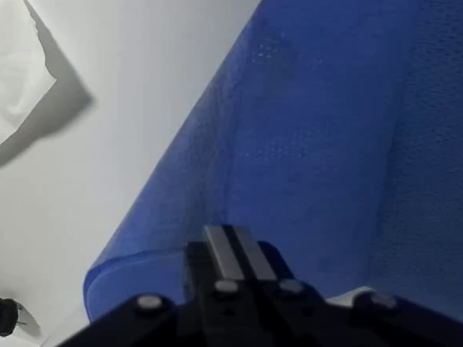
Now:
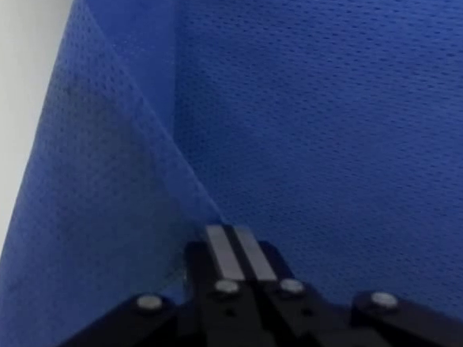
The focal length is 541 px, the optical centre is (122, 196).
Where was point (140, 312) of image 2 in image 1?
on the gripper
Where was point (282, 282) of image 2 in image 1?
on the gripper
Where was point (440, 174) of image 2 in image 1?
out of view
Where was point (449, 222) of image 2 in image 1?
out of view
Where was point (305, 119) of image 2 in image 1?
out of view
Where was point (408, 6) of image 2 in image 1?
out of view
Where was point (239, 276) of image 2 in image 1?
on the gripper
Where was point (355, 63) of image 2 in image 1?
out of view
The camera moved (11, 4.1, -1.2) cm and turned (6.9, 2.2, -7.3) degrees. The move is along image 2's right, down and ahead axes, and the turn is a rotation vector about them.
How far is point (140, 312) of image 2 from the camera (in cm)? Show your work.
Match in image 1: it moves with the camera, so can't triangulate
Depth ≈ 11.8 cm
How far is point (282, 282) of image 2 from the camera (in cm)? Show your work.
Match in image 1: it moves with the camera, so can't triangulate
Depth ≈ 12.9 cm
